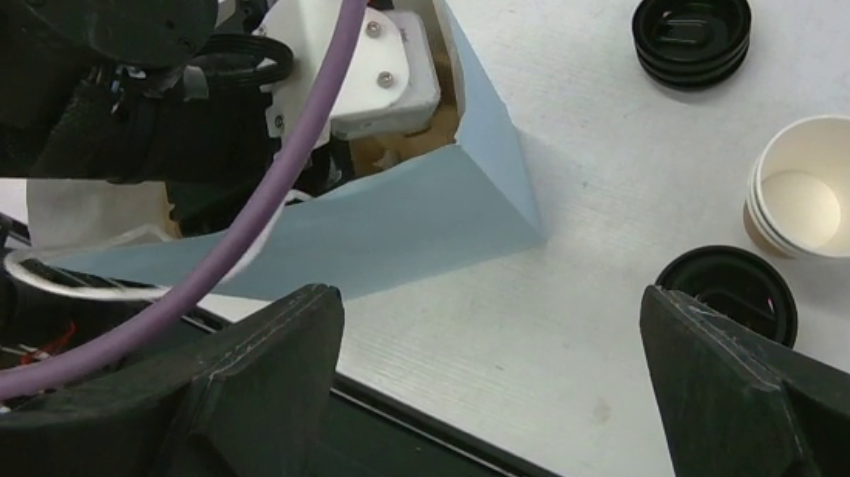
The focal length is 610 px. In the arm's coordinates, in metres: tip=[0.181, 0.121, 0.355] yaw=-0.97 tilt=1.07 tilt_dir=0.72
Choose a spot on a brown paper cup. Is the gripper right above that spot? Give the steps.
Brown paper cup: at (827, 190)
Going straight down, the gripper lands at: (576, 287)
Error right in the image ~ 0.186 m
Error up in the image ~ 0.069 m
Image right, in the arm's axes = (cos(yaw), sin(yaw)) = (cos(-0.97), sin(-0.97)) = (0.565, -0.825)
Image up, in the arm's axes = (-sin(yaw), cos(yaw)) = (0.825, 0.565)
Move = error right * image right + error up * image up = 0.186 * (0.565, -0.825) + 0.069 * (0.825, 0.565) = (0.162, -0.114) m
New position = tip + move = (0.181, 0.121) + (0.162, -0.114) = (0.343, 0.007) m
Distance to move = sqrt(0.162**2 + (-0.114)**2) = 0.198 m
Lined up (within 0.02 m)? 0.198 >= 0.02, so no
